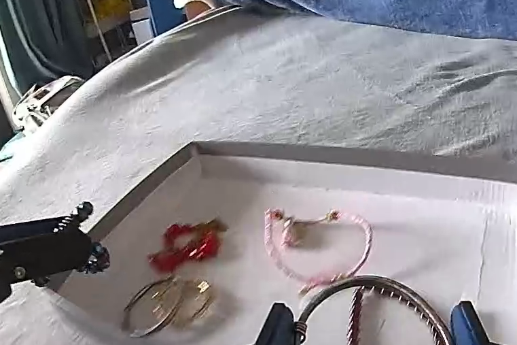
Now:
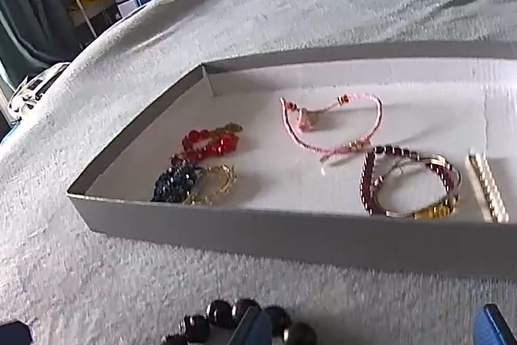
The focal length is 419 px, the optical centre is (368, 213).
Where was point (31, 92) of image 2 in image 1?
[37, 101]
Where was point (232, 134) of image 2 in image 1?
[215, 235]
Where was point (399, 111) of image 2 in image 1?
[392, 234]
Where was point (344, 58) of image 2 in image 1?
[340, 161]
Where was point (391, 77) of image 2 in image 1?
[388, 187]
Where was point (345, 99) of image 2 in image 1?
[335, 216]
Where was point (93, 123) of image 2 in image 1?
[82, 179]
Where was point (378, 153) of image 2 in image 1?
[366, 289]
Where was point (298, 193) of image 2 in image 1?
hidden
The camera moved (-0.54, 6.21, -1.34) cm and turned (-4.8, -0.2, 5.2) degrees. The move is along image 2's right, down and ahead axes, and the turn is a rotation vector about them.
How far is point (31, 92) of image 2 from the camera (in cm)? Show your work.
Match in image 1: (37, 101)
Lens distortion: too large to triangulate
Depth by eye ≈ 123.8 cm
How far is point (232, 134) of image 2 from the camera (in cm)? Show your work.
Match in image 1: (215, 235)
Lens distortion: too large to triangulate
Depth by eye ≈ 30.1 cm
